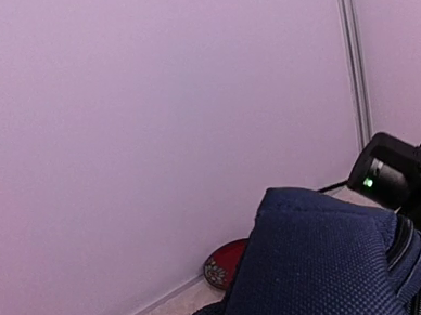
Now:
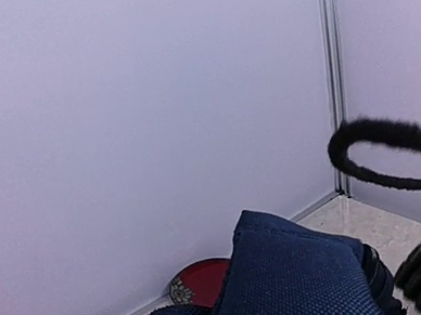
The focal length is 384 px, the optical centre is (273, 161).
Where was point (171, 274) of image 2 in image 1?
[205, 255]
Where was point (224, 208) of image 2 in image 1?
[253, 189]
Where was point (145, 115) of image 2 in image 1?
[175, 103]
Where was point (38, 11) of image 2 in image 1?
[67, 11]
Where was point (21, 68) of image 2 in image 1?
[54, 65]
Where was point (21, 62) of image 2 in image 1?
[54, 59]
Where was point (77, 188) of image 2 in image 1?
[113, 176]
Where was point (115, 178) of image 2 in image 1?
[149, 164]
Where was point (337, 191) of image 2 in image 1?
hidden
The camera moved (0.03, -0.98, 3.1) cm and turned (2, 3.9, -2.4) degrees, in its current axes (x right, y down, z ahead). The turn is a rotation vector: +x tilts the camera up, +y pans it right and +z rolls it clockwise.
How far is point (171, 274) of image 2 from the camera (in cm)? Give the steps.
In image 1: (205, 255)
Lens distortion: too large to triangulate
Estimated depth ≈ 71.9 cm
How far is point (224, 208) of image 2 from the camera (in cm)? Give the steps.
In image 1: (253, 189)
Lens distortion: small
Corrected for the turn = (253, 189) rotated by (-2, -3.9, 2.4) degrees = (225, 201)
Shift in y = 201 − 208 = -7 px, too small to triangulate
Estimated depth ≈ 78.0 cm
